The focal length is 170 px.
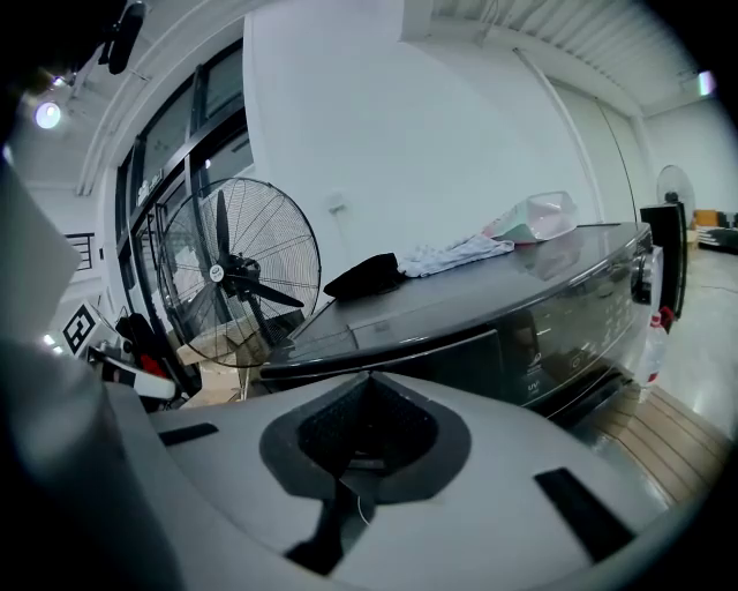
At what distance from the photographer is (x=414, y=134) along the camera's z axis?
27.74 inches

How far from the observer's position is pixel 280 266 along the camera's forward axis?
0.682 metres

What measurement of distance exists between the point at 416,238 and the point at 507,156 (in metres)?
0.764

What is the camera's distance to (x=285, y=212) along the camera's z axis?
2.043 feet

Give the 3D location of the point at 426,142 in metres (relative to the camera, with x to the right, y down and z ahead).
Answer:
(0.277, -0.765, 0.711)

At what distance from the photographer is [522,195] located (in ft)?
2.387

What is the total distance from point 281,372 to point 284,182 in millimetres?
1001

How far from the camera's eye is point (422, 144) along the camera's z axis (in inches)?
28.18

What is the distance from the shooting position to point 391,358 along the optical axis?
116mm

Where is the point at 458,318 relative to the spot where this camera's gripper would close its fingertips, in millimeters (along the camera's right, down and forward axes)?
(69, -34, 11)

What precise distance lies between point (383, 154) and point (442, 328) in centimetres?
95.1

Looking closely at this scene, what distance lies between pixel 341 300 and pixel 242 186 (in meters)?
0.689

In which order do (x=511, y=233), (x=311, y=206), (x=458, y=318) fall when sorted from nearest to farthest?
(x=458, y=318), (x=511, y=233), (x=311, y=206)

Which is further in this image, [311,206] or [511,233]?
[311,206]

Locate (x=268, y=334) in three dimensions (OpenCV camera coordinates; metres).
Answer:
(-0.478, 0.196, 0.720)

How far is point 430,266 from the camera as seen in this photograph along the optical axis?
0.296 metres

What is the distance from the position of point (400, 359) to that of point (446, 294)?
0.309 ft

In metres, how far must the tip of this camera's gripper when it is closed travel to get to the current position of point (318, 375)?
0.047

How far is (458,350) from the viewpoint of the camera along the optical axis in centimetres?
10.5

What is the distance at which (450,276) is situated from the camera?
237 mm

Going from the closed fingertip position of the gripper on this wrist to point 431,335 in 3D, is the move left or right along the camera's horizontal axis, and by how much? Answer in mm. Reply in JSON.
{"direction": "right", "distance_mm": 47}

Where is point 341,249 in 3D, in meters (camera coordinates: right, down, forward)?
(-0.152, -0.210, 0.857)

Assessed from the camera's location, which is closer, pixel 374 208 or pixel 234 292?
pixel 234 292

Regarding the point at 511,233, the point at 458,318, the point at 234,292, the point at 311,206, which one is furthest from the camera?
the point at 311,206

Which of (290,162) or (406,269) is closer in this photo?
(406,269)

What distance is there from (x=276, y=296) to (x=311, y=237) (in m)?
0.266

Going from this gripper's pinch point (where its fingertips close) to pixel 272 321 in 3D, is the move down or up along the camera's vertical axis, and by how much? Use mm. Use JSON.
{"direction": "down", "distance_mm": 87}
